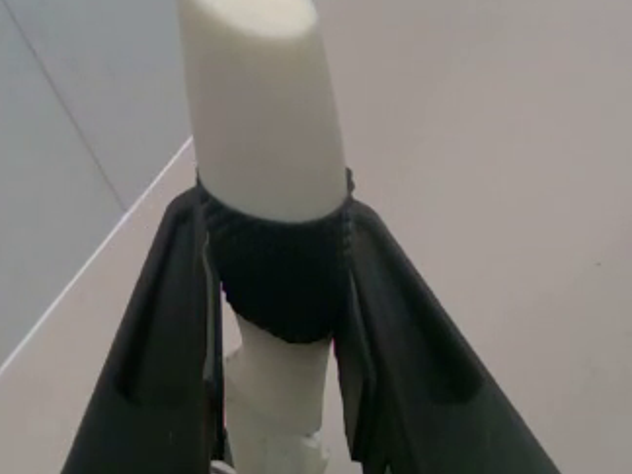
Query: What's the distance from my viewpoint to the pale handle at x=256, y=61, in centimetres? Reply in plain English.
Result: 7.4 centimeters, roughly.
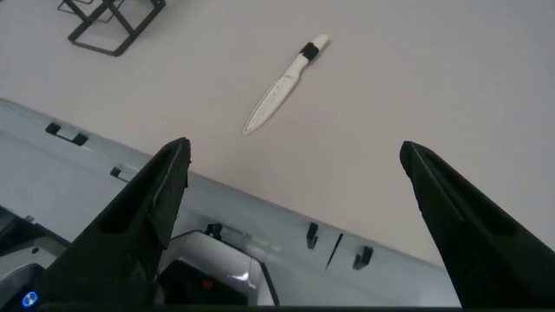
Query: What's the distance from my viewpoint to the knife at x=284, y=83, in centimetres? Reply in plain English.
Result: 41.1 centimeters, roughly.
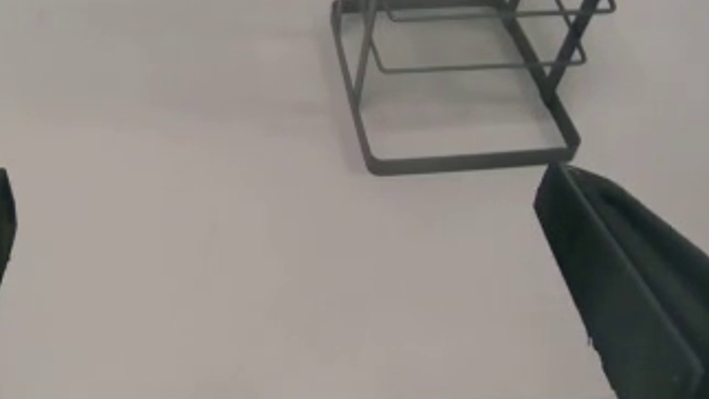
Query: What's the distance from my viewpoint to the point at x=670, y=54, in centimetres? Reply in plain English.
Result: 52.9 centimeters, roughly.
